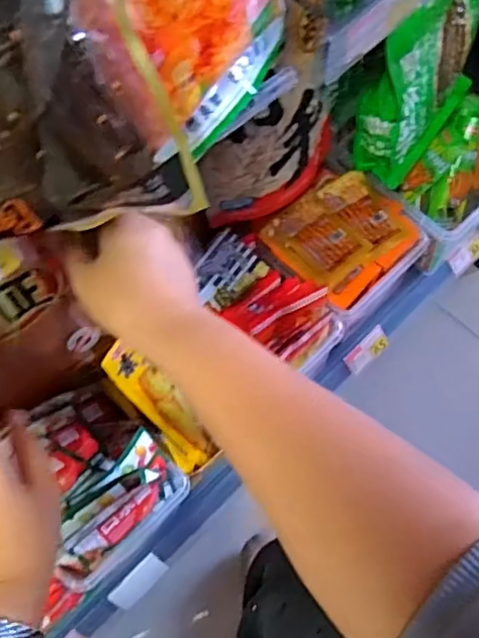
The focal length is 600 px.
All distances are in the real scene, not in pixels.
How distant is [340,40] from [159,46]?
148 mm

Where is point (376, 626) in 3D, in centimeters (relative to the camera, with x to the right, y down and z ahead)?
(6.8, 15.4, 27.8)

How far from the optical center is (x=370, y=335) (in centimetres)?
80.7

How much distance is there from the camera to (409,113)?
0.649m

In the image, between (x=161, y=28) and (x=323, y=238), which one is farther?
(x=323, y=238)

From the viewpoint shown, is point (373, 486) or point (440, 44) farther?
point (440, 44)

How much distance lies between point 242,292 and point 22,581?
1.353 feet

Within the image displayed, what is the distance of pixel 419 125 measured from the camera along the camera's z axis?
2.250 ft

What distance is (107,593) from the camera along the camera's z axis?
0.682 meters

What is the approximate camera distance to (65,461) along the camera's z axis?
0.544 metres

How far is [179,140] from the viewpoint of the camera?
308mm

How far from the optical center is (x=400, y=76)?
59.5 cm

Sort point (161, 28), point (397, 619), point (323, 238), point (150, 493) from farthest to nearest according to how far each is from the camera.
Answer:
1. point (323, 238)
2. point (150, 493)
3. point (161, 28)
4. point (397, 619)

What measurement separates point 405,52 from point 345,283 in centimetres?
23.3

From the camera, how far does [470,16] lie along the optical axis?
661 mm

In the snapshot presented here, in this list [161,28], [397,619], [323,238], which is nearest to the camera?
[397,619]

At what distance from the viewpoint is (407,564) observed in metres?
0.274

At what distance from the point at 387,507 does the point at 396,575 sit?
0.113 ft

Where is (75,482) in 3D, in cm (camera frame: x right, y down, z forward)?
(-15.5, 15.6, 57.2)

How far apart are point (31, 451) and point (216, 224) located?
353mm

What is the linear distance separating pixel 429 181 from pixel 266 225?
0.218m

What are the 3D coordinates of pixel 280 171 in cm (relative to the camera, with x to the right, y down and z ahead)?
(4.4, -14.8, 64.1)

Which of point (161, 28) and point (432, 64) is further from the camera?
point (432, 64)
